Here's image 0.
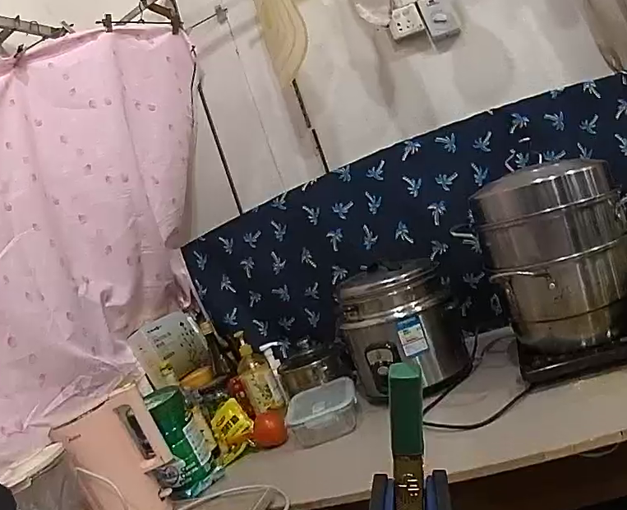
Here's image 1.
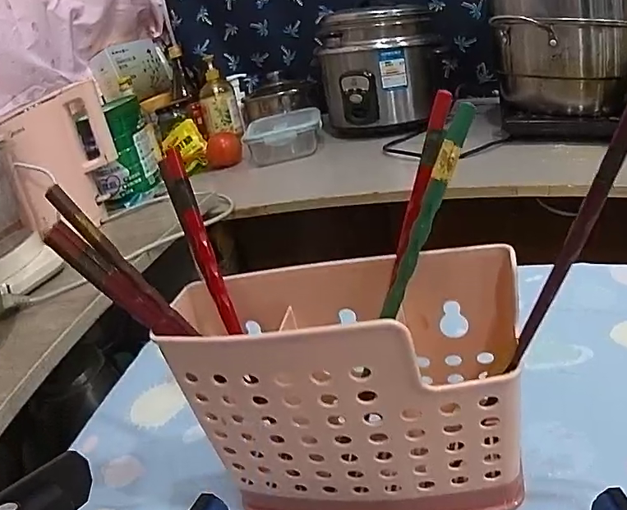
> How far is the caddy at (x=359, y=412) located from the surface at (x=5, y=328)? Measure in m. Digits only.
0.53
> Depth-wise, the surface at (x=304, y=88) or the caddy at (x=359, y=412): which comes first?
caddy at (x=359, y=412)
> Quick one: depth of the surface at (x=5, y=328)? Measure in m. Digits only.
0.56
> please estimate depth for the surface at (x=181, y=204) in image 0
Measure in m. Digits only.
1.45
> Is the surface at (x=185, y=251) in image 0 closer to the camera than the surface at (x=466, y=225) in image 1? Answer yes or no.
no
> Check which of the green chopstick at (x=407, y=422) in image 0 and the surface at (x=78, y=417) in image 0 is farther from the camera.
surface at (x=78, y=417) in image 0
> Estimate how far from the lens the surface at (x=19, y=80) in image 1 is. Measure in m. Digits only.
0.85
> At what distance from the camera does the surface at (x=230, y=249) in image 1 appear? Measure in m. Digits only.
0.94
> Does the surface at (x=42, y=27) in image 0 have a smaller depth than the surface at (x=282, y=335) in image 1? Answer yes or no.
no
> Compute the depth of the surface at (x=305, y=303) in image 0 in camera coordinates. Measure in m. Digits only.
1.38
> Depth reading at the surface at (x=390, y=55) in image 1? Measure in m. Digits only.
0.91
